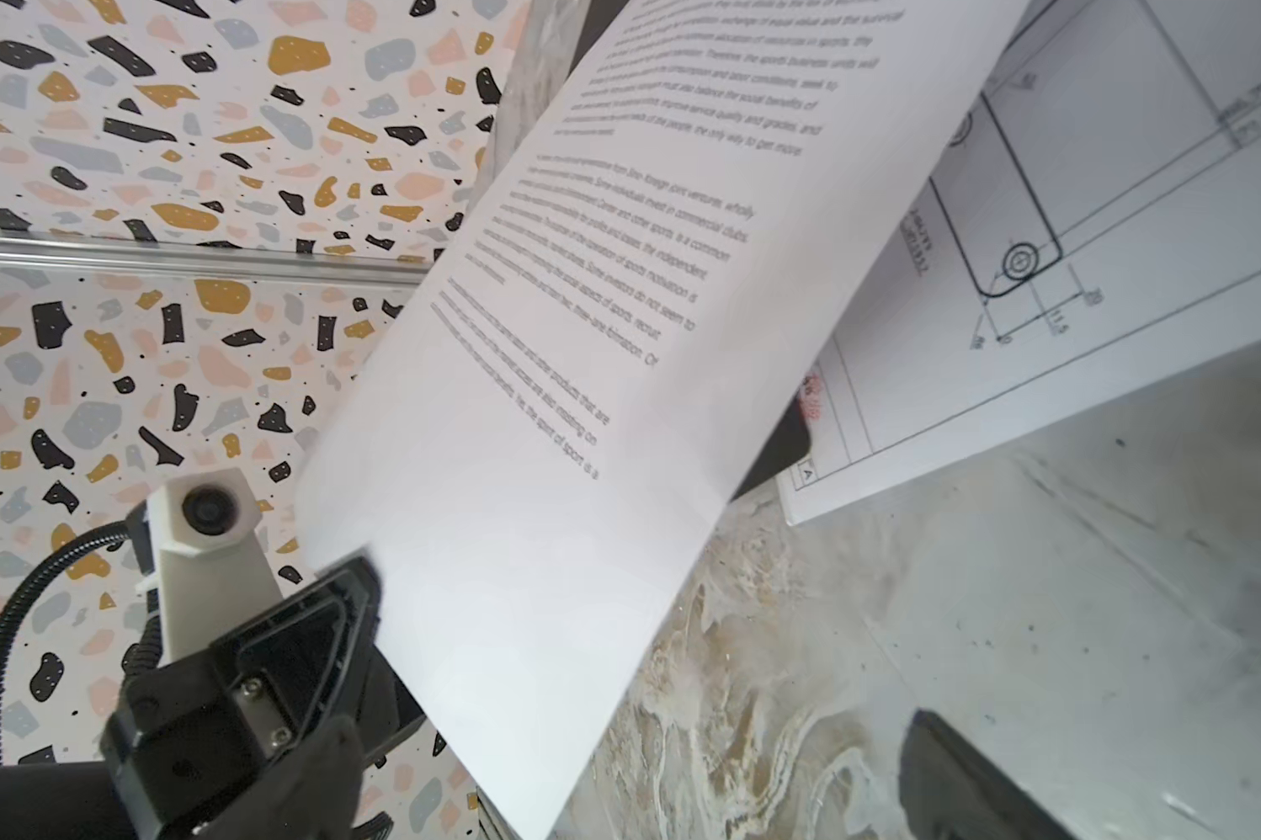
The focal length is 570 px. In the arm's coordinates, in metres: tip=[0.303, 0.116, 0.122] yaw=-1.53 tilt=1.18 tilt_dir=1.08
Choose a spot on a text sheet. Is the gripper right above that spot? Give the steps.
Text sheet: at (624, 314)
Going straight down, the gripper lands at: (1009, 640)
Error right in the image ~ -0.062 m
Error up in the image ~ 0.081 m
Image right, in the arm's axes = (cos(yaw), sin(yaw)) = (cos(-1.53), sin(-1.53)) = (0.041, -0.999)
Image up, in the arm's axes = (-sin(yaw), cos(yaw)) = (0.999, 0.041)
Move = error right * image right + error up * image up = -0.062 * (0.041, -0.999) + 0.081 * (0.999, 0.041) = (0.078, 0.065) m
New position = tip + move = (0.303, 0.116) + (0.078, 0.065) = (0.381, 0.181) m
Length of the move = sqrt(0.078**2 + 0.065**2) = 0.102 m
Lined up (within 0.02 m)? 0.102 >= 0.02, so no
